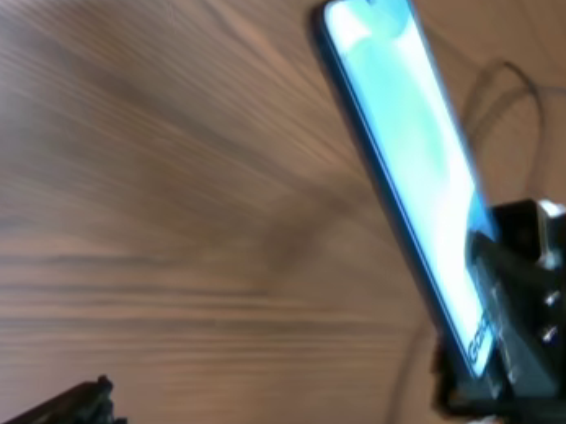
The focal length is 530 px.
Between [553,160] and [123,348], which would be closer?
[123,348]

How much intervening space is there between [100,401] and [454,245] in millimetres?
157

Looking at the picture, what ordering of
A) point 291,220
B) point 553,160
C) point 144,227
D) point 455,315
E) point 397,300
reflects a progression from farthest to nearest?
point 553,160
point 397,300
point 291,220
point 144,227
point 455,315

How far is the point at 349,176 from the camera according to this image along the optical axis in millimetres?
439

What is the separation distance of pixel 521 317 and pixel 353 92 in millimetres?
130

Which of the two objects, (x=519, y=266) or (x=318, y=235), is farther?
(x=318, y=235)

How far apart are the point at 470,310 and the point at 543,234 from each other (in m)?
0.105

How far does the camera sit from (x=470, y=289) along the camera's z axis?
0.220 metres

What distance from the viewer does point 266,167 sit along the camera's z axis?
386mm

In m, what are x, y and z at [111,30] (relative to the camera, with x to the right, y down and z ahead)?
(-0.089, -0.097, 0.304)

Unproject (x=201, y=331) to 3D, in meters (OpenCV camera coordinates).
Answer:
(-0.055, 0.084, 0.385)

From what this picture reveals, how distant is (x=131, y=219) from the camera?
1.102 feet

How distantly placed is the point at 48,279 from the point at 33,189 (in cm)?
5.1

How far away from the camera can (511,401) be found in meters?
0.239

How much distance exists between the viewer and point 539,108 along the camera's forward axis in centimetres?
61.2

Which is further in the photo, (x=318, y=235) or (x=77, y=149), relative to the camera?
(x=318, y=235)

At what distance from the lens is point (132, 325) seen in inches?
13.89

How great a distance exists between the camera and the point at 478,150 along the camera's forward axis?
1.804 feet

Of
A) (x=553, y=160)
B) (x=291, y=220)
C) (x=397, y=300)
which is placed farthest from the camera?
(x=553, y=160)

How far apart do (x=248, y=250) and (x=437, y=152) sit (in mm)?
212

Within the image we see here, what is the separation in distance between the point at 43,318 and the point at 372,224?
0.871ft

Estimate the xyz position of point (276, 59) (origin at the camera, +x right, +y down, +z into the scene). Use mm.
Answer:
(-3, -104, 370)

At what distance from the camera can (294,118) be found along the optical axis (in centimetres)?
39.1
